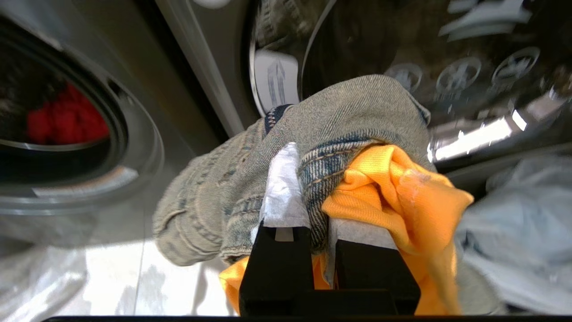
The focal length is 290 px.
Camera-to-point (137, 136) range? Answer: 20.4 inches
Camera-to-point (160, 181) range? Answer: 23.5 inches
Camera-to-point (111, 257) range? Answer: 35.3 inches
Camera-to-point (103, 191) range? Answer: 25.1 inches
Camera-to-point (73, 33) range? Answer: 12.0 inches
